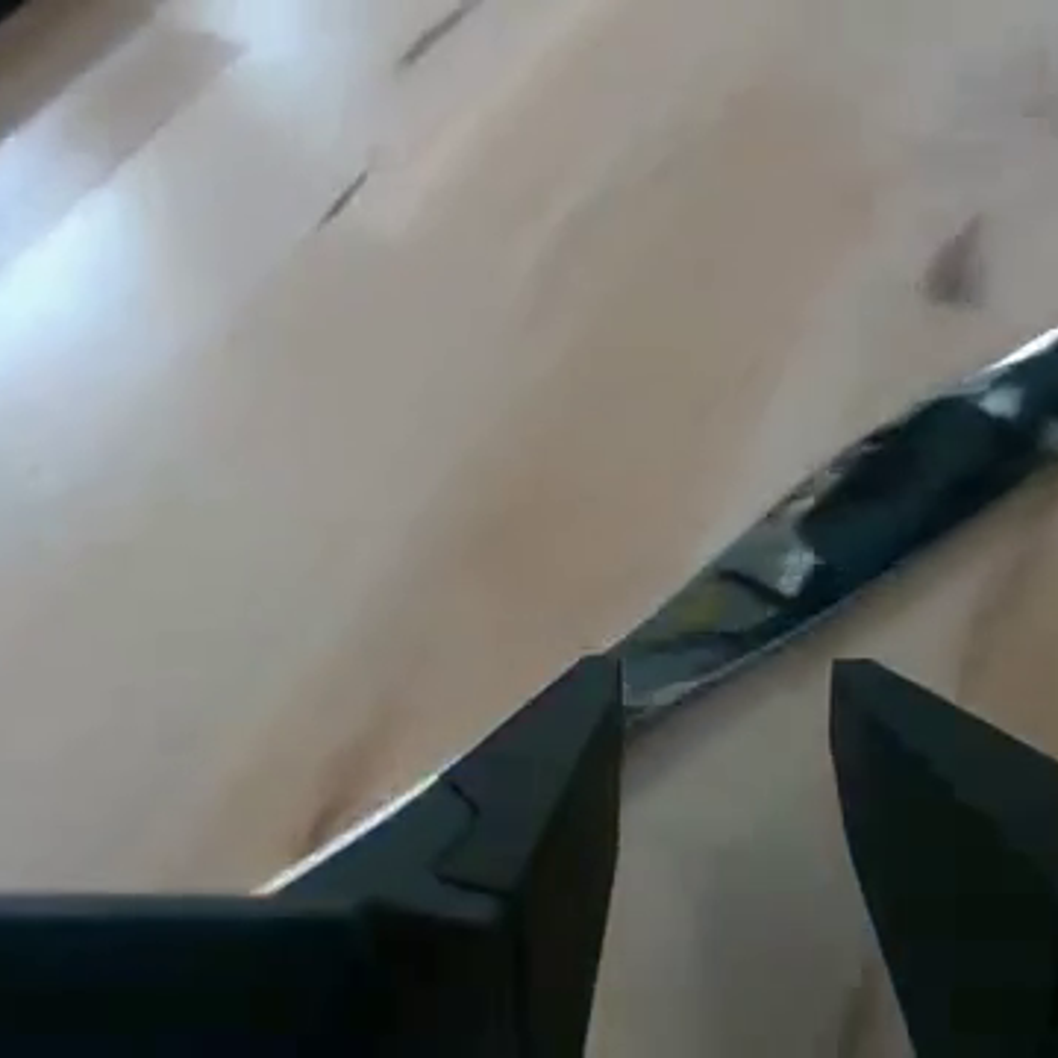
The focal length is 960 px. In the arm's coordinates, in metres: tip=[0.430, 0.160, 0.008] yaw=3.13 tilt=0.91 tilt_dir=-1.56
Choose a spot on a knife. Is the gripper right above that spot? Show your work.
Knife: pixel (921, 468)
Spot straight below the gripper: (717, 739)
Offset right in the image ~ 0.031 m
Offset up in the image ~ 0.038 m
Image right, in the arm's axes = (cos(yaw), sin(yaw)) = (cos(3.13), sin(3.13)) = (-1.000, 0.012)
Image up, in the arm's axes = (-sin(yaw), cos(yaw)) = (-0.012, -1.000)
Move = offset right * image right + offset up * image up = 0.031 * (-1.000, 0.012) + 0.038 * (-0.012, -1.000) = (-0.031, -0.038) m
Target = tip + move = (0.430, 0.160) + (-0.031, -0.038) = (0.399, 0.122) m
Length of the move = sqrt((-0.031)**2 + (-0.038)**2) = 0.049 m
Lined up (within 0.02 m)? 0.049 >= 0.02, so no
